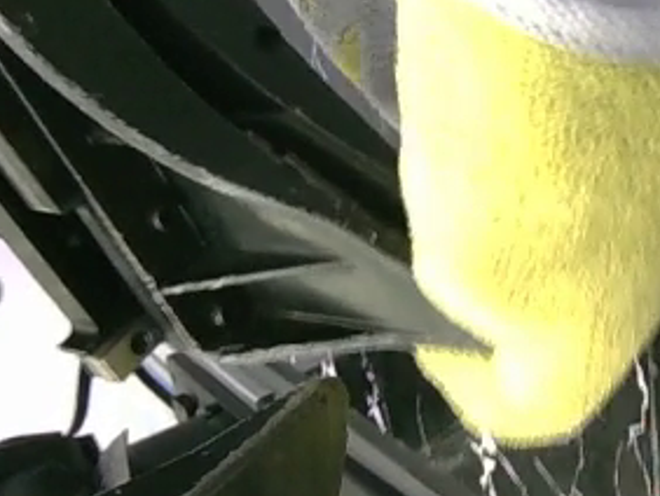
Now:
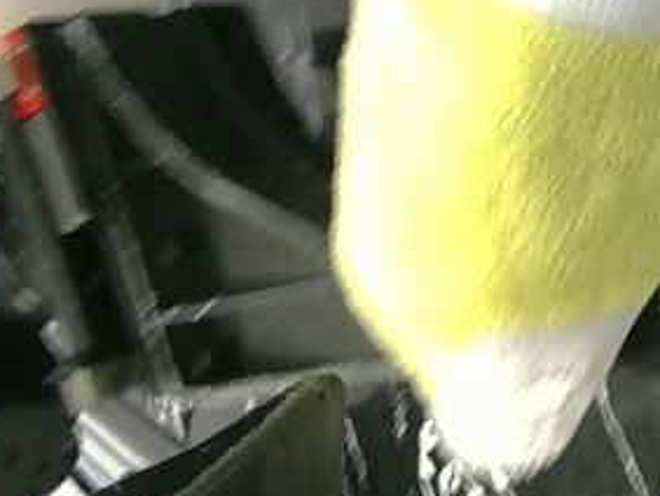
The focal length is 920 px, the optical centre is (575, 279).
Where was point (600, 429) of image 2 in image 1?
hidden
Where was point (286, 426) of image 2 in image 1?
on the gripper
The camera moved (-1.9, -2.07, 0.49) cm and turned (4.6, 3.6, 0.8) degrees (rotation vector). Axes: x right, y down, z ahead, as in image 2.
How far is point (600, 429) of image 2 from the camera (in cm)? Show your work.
Match in image 1: hidden, so can't triangulate
Depth ~ 23.6 cm
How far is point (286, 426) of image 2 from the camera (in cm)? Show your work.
Match in image 1: it moves with the camera, so can't triangulate
Depth ~ 12.2 cm
